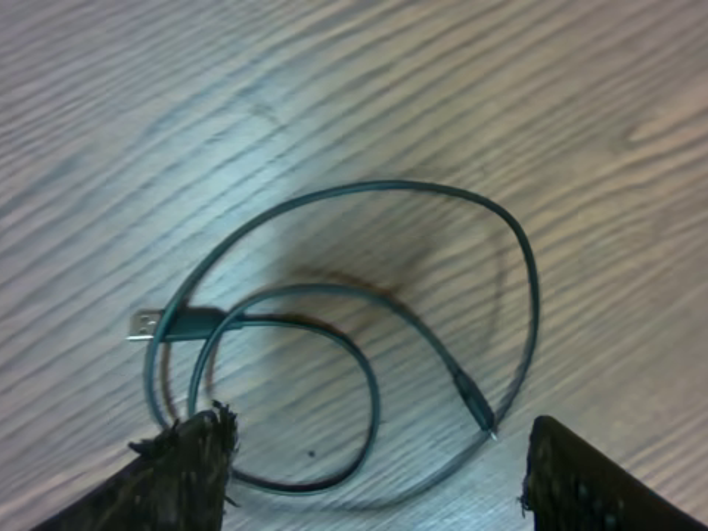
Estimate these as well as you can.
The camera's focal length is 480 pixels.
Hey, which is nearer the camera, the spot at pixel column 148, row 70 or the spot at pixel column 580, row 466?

the spot at pixel column 580, row 466

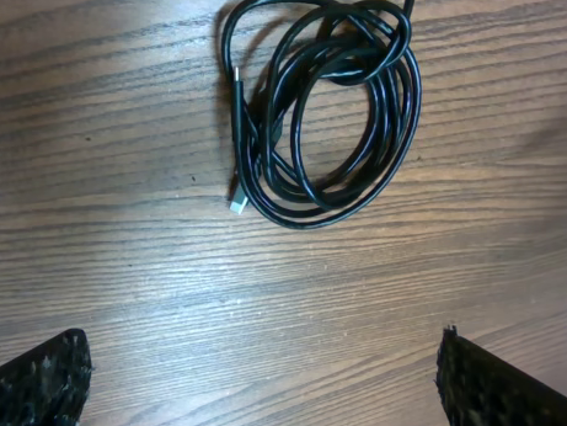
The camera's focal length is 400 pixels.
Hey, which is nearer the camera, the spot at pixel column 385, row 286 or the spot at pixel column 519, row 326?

the spot at pixel column 385, row 286

